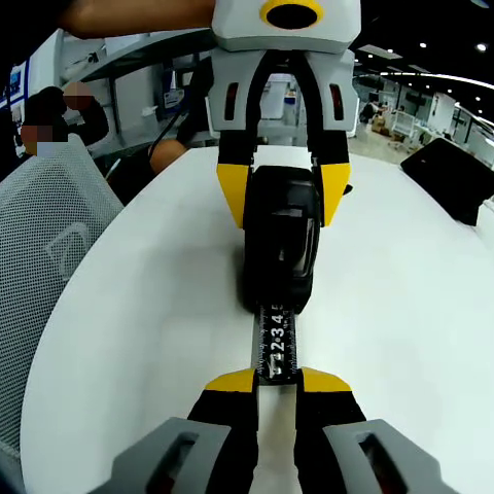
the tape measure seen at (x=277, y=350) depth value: 12.6 cm
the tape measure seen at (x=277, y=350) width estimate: 2.2 cm
